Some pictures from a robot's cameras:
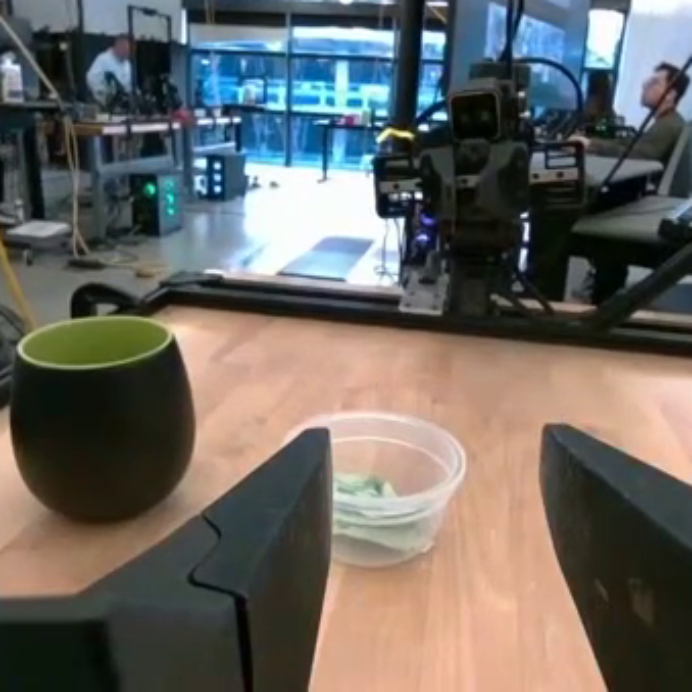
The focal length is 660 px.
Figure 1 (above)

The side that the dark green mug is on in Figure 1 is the left.
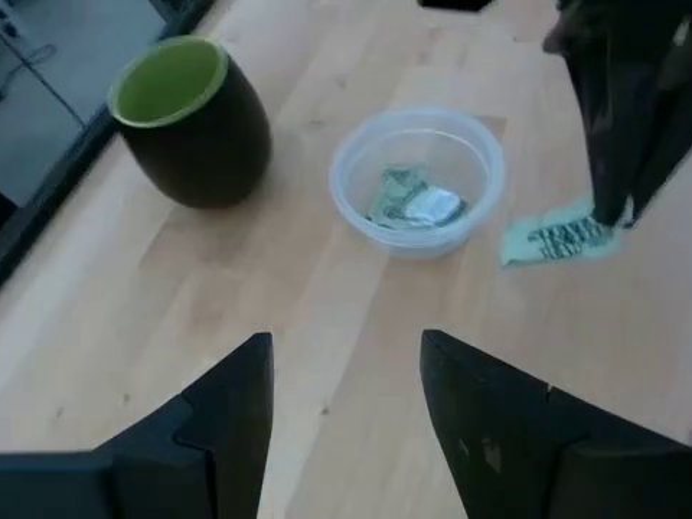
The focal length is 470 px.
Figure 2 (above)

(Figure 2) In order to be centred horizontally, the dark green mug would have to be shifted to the right.
